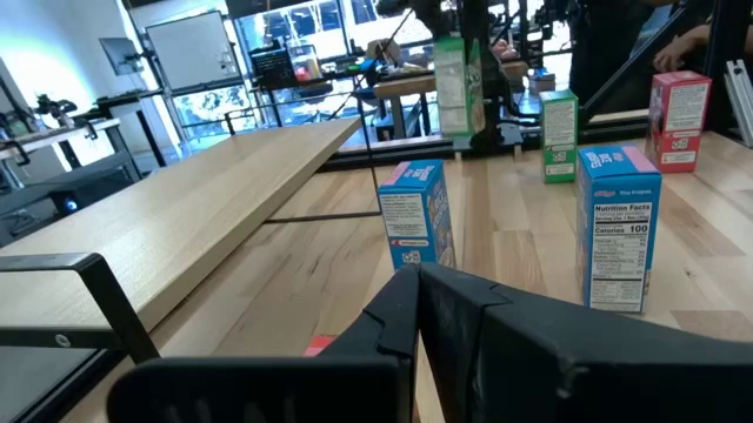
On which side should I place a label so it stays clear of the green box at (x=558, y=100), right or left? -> left
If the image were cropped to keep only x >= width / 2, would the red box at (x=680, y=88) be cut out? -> no
